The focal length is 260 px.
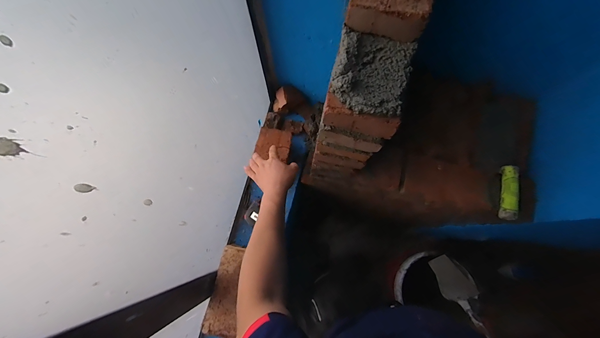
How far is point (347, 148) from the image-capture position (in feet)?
1.529

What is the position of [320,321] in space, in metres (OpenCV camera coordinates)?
(0.050, 0.377, 0.649)

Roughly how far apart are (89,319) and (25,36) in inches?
11.43

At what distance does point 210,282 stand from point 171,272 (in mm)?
249

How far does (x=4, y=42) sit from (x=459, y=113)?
2.643 feet

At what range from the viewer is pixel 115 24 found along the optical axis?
0.239 m

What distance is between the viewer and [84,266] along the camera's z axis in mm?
273

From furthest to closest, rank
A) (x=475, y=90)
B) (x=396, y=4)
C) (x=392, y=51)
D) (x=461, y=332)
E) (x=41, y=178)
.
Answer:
(x=461, y=332), (x=475, y=90), (x=392, y=51), (x=396, y=4), (x=41, y=178)

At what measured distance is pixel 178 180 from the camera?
417mm

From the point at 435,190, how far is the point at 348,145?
1.104 ft

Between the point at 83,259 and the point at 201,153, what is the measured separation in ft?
0.775

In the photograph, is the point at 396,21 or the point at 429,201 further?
the point at 429,201

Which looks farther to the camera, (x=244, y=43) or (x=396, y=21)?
(x=244, y=43)

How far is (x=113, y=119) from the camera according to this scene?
0.263 m

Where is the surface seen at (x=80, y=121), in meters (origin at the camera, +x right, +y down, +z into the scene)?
(-0.191, -0.041, 0.228)

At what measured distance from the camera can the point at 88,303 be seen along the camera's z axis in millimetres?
290

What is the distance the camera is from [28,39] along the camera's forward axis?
177 mm

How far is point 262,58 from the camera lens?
2.236 ft

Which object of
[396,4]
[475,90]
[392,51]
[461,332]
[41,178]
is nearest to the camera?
[41,178]

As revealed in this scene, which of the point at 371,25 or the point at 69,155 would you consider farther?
the point at 371,25

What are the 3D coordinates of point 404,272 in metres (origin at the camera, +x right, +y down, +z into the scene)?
(0.426, 0.420, 1.066)

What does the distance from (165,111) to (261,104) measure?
452 millimetres

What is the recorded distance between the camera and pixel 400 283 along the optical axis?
3.463 feet
